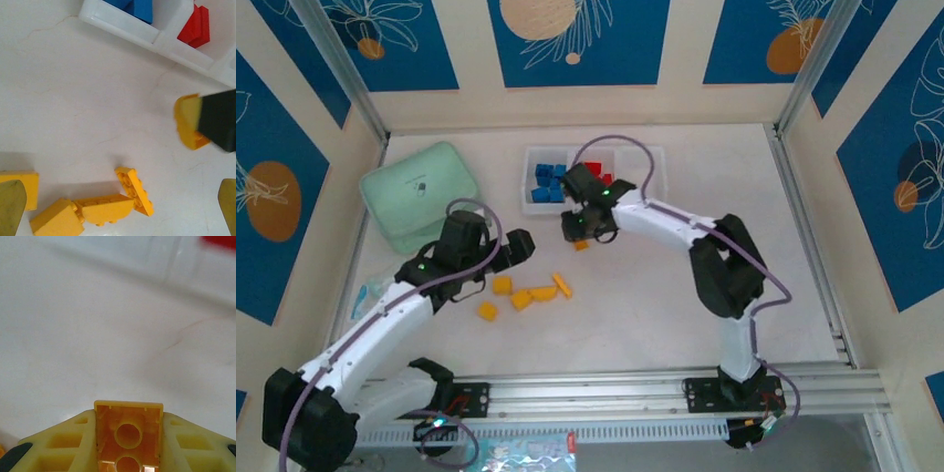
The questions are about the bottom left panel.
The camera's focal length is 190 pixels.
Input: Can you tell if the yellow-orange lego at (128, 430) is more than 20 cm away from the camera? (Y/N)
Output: N
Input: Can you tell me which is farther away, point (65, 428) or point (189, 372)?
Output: point (189, 372)
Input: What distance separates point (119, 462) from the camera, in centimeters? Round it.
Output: approx. 9 cm
